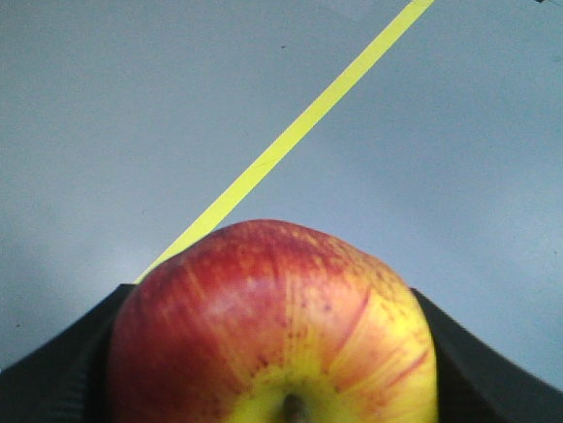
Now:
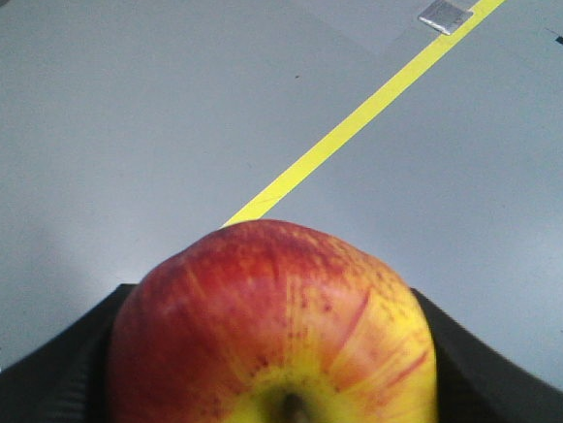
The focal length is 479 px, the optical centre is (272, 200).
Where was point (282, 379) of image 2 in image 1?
moved
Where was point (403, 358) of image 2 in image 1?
moved
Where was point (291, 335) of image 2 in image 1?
moved
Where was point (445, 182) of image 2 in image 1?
[434, 131]
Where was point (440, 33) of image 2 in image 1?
out of view
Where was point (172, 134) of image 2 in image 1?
[167, 111]
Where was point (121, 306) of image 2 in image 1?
on the gripper
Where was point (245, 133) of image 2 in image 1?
[238, 104]
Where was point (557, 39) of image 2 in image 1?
out of view
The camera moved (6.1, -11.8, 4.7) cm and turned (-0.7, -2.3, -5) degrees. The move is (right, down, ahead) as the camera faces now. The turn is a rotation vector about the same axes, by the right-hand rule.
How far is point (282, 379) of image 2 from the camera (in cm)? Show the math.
In image 1: it moved, so can't triangulate
Depth ≈ 8.2 cm
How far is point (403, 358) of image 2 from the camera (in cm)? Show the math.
In image 1: it moved, so can't triangulate
Depth ≈ 8.5 cm
